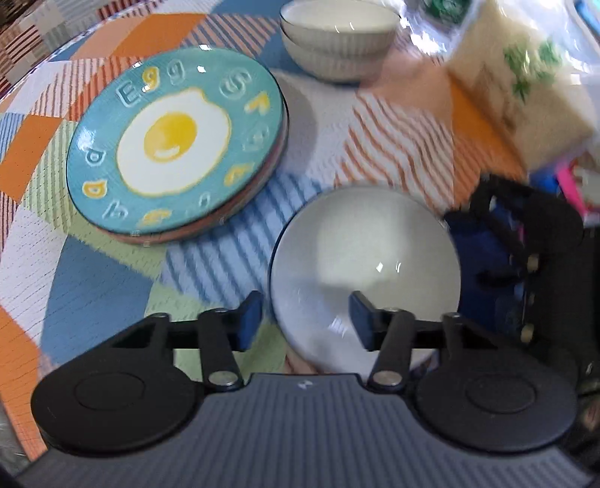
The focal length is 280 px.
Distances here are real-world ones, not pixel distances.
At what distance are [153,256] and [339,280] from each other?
0.15m

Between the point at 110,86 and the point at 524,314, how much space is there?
0.37 m

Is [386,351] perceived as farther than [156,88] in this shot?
No

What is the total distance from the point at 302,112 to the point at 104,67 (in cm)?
30.8

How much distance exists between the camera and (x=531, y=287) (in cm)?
11.3

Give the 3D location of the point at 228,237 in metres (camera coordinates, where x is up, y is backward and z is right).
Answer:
(-0.003, -0.215, -0.059)

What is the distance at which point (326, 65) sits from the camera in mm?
224

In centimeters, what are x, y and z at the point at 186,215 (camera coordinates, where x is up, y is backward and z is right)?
(1.2, -17.7, -7.9)

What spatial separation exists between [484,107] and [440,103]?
0.201 feet

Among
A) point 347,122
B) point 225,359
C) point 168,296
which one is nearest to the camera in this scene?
point 225,359

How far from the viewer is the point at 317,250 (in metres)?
0.17

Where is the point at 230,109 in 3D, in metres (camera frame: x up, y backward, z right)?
(0.109, -0.226, -0.065)

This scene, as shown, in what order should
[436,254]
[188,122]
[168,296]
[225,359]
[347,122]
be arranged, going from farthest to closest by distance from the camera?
[347,122]
[188,122]
[168,296]
[436,254]
[225,359]

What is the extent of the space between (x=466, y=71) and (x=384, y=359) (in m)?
0.35

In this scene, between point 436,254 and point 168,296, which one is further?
point 168,296

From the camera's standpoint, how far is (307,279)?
0.16 m

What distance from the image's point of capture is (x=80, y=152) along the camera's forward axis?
7.21 inches

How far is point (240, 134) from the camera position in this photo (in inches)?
8.49

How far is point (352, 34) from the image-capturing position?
0.19 meters

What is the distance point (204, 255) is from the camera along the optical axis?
209 mm

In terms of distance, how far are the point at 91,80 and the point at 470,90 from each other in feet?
1.67

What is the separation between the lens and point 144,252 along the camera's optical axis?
0.20m

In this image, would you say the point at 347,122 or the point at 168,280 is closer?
the point at 168,280
